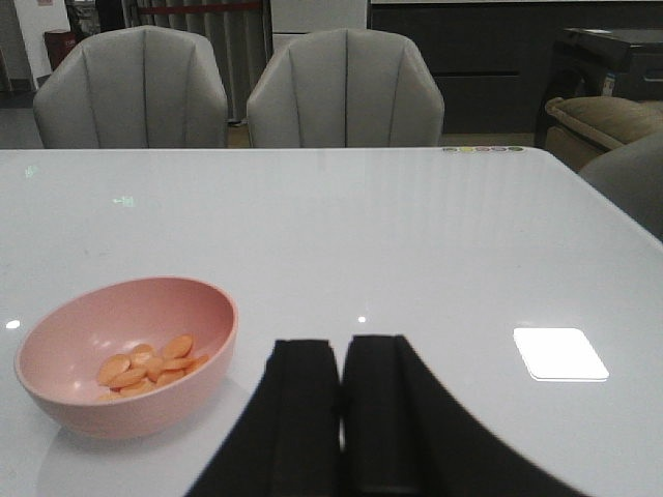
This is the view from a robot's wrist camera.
Estimate the distance from the fingertips to the bowl at pixel (x=60, y=356).
It's 11.0 inches.
